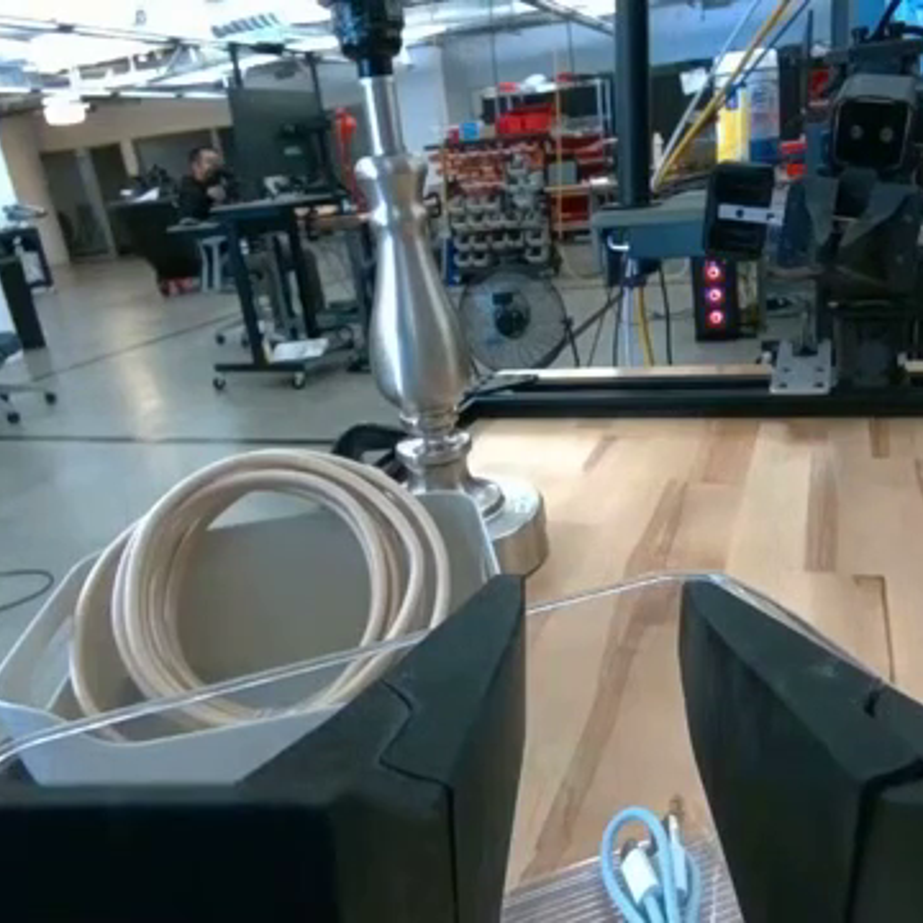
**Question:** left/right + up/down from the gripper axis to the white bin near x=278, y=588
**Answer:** It's 0.128 meters to the left and 0.130 meters down.

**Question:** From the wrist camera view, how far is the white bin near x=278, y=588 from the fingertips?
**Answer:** About 0.308 meters from the white bin near x=278, y=588.

